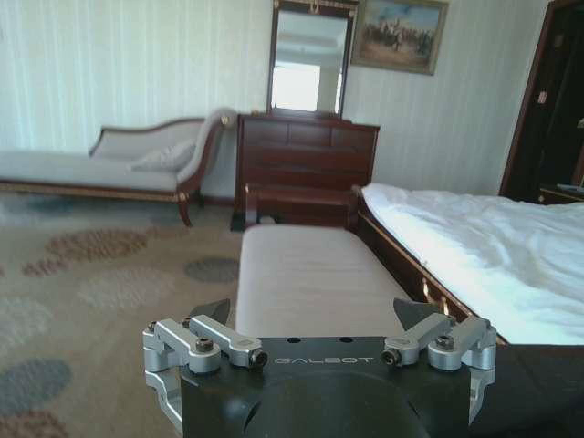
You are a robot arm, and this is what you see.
I need to know which is nearer the camera, pixel (54, 182) or pixel (145, 90). Tell me briefly. Answer: The nearer one is pixel (54, 182).
What's the depth of pixel (162, 93) in this frame? Roughly is fine. Tell me briefly. Answer: I'd say 10 feet.
How far from pixel (353, 58) is pixel (267, 312)? Roughly is fine. Tell me briefly. Answer: 10 feet
depth of pixel (353, 58)
Roughly is fine. Tell me briefly. Answer: 10 feet, roughly.
Under 4 feet from the camera, pixel (569, 201)? Yes or no? Answer: no
